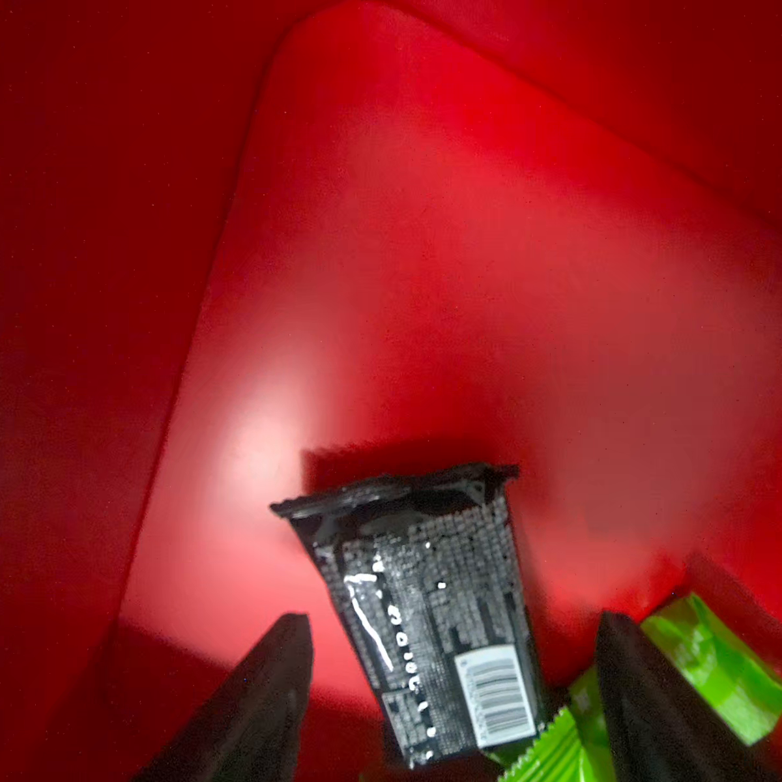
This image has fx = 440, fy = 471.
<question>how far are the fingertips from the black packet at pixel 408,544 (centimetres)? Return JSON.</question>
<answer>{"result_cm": 2.1}</answer>
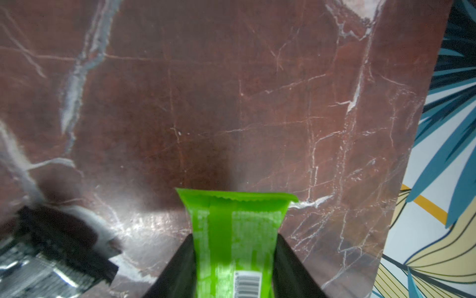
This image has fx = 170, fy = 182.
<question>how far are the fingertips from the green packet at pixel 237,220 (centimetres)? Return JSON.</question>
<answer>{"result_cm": 2.7}</answer>
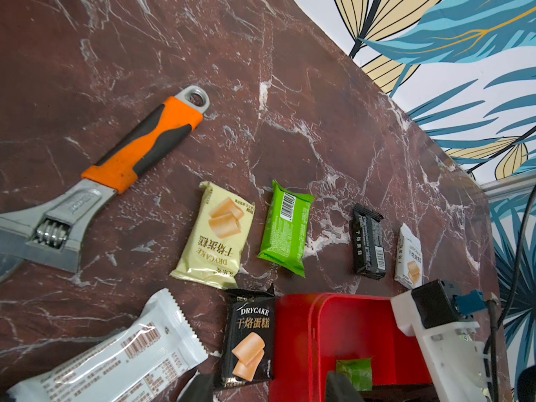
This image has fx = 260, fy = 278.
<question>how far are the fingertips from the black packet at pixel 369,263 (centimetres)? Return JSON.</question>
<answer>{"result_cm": 24.8}</answer>
